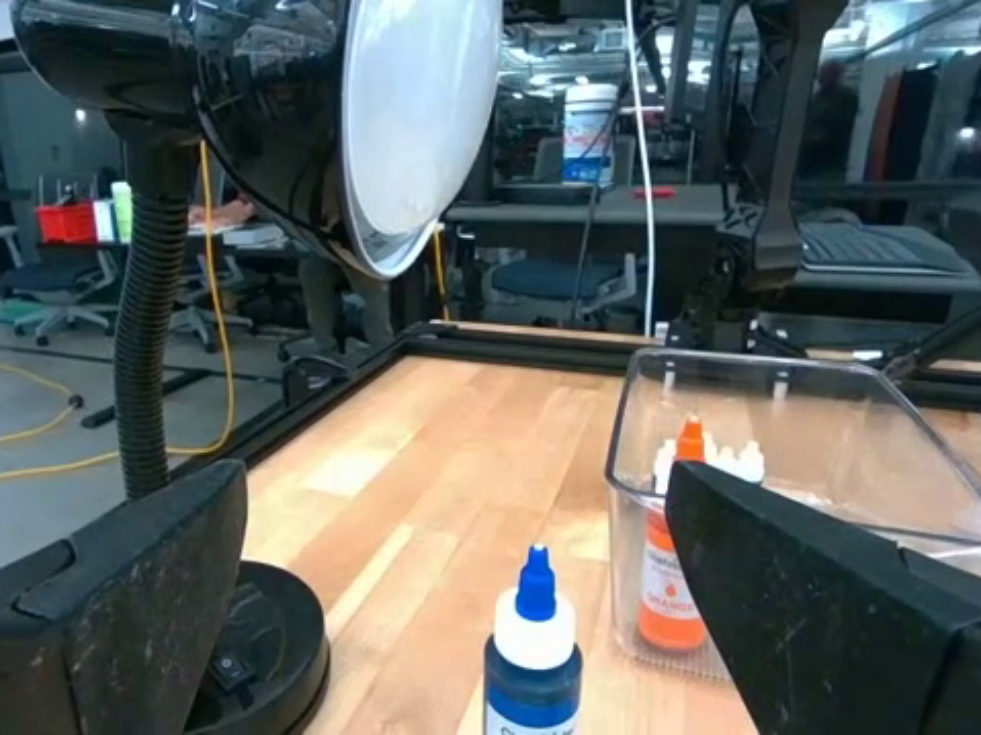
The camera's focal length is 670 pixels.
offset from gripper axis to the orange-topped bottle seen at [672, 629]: right 11.7 centimetres, down 16.4 centimetres
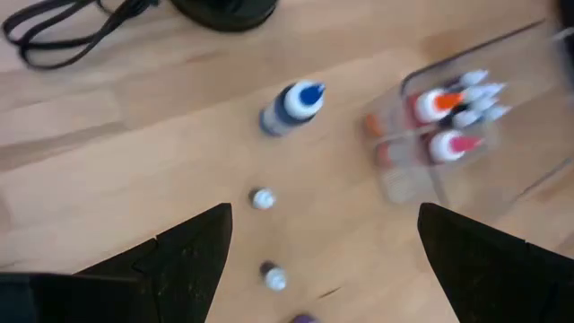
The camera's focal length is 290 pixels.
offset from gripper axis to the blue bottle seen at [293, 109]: left 0.7 centimetres, up 1.8 centimetres
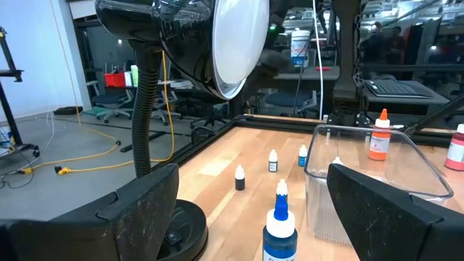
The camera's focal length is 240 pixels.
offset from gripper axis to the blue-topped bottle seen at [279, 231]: right 3.1 centimetres, down 10.3 centimetres
